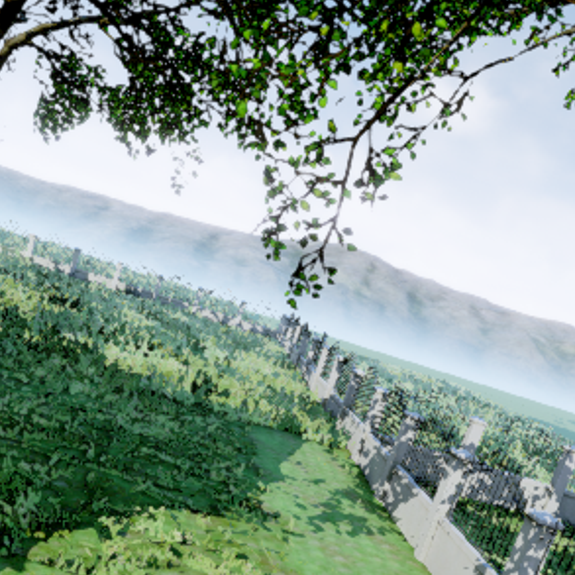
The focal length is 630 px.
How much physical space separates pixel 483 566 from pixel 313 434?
9931 mm

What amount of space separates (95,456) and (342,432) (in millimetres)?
10158

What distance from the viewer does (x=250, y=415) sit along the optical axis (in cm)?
1929

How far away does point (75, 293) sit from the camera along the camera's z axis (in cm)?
3412

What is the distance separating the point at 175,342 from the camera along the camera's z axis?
92.6 feet

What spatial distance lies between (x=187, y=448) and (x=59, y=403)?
10.8 ft

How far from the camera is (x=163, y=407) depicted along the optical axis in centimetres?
1663

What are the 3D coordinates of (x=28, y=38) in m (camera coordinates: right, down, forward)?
(-14.02, -12.90, 36.11)

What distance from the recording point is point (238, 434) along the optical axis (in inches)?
672

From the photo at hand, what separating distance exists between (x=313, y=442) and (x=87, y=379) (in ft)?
23.0

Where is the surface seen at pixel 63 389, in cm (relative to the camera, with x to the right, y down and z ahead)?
(-589, 277, 1604)

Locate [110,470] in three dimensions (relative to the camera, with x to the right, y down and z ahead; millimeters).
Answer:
(-3396, 3539, 11468)

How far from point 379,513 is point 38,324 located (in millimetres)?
14360

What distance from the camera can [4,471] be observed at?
9.89 meters

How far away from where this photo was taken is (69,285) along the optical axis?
37.7 m

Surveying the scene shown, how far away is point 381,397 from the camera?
1844 centimetres

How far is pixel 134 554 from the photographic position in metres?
8.50
